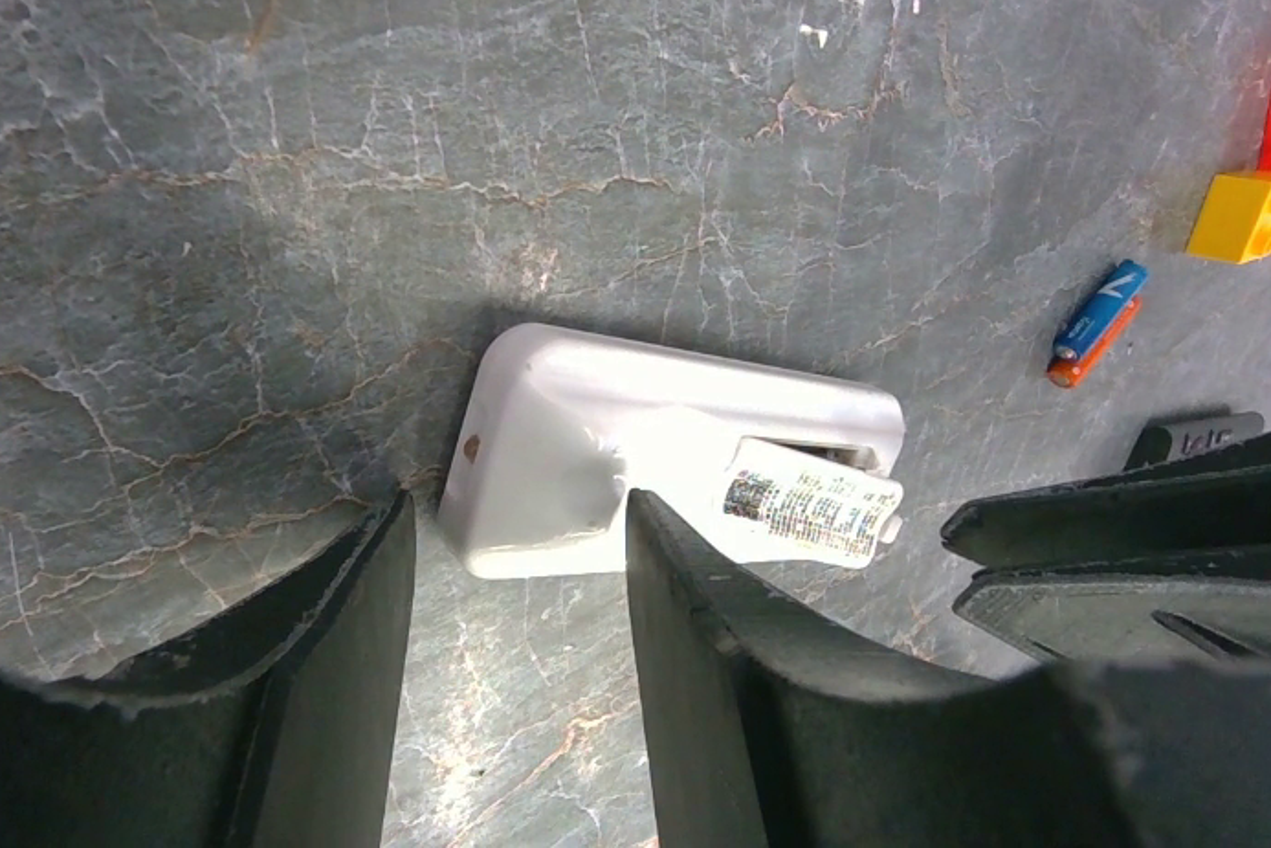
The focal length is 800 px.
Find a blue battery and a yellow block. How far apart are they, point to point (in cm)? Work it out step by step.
Blue battery: at (1095, 316), depth: about 28.2 cm
Yellow block: at (1242, 232), depth: about 30.5 cm
Difference across the image: about 8.2 cm
Depth difference = 30.5 - 28.2 = 2.3 cm
Straight-line distance = sqrt(difference across the image^2 + depth difference^2) = sqrt(8.2^2 + 2.3^2) = 8.5 cm
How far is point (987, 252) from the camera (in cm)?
23.5
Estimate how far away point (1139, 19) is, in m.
0.233
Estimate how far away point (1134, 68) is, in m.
0.242
